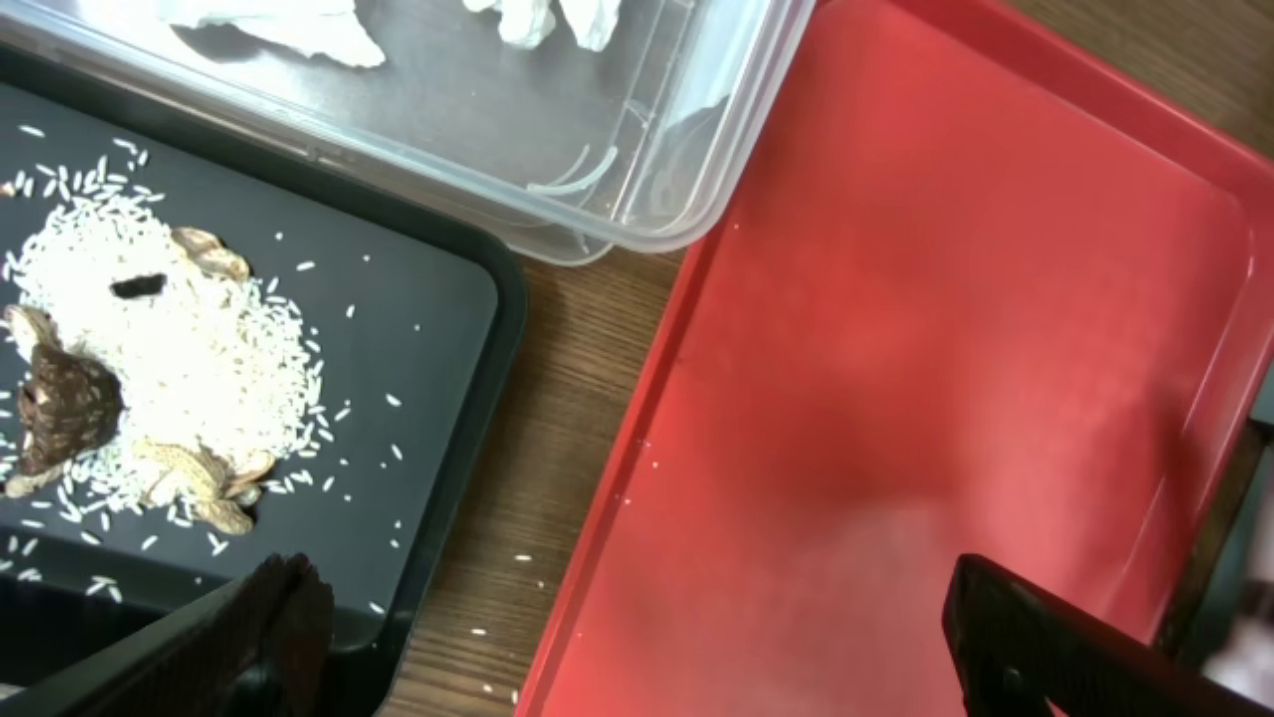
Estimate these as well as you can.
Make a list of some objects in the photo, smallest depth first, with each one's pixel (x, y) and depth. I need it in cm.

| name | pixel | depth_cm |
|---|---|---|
| small black object | [146, 285] | 22.4 |
| white rice pile | [219, 367] | 23.2 |
| black tray | [419, 315] | 24.9 |
| clear plastic container | [560, 150] | 25.1 |
| red tray | [968, 283] | 29.6 |

